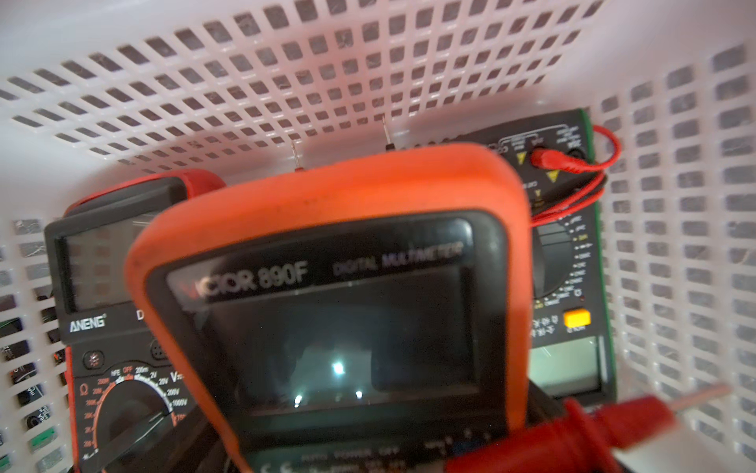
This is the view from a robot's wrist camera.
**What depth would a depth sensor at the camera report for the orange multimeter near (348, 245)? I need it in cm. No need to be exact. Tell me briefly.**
5 centimetres.

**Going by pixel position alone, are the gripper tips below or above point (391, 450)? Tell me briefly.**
In the frame, the gripper tips are above point (391, 450).

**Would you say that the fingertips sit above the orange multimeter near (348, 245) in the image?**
No.

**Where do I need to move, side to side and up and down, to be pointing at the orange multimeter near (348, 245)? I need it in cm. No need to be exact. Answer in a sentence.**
Move 0 centimetres to the left and 6 centimetres up to align with the orange multimeter near (348, 245).

